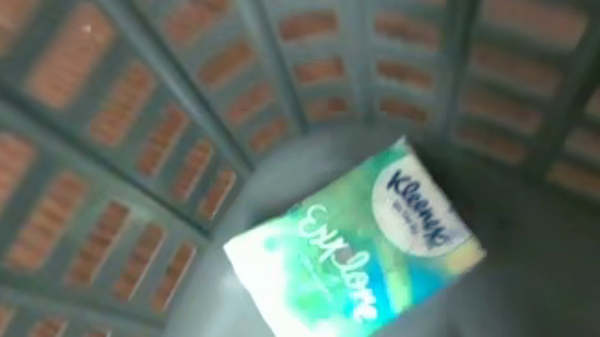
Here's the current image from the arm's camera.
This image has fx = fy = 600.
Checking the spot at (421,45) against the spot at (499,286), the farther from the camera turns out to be the spot at (499,286).
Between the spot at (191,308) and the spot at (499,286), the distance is 11 cm.
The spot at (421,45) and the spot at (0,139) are 11 cm apart.
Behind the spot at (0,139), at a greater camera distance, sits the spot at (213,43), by 4 cm.
